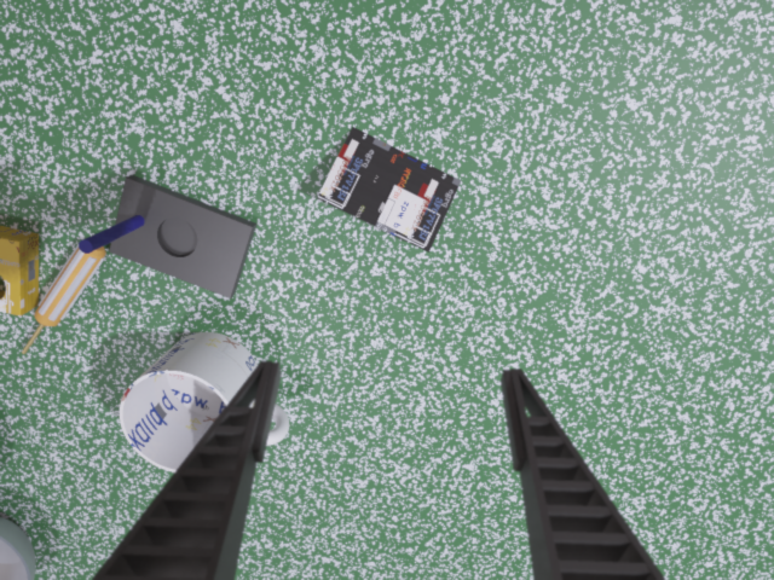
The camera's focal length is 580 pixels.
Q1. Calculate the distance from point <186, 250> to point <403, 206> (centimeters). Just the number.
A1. 15.9

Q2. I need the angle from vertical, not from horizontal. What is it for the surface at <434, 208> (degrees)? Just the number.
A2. 60

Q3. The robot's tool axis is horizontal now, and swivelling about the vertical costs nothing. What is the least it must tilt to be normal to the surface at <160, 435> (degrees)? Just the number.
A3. 2

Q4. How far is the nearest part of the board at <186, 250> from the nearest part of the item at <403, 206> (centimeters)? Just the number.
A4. 5.4

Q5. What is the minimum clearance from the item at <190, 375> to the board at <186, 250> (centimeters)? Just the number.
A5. 3.4

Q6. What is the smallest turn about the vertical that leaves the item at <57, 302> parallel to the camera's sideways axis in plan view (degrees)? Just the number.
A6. 50

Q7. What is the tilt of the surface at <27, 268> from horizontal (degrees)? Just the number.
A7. 90

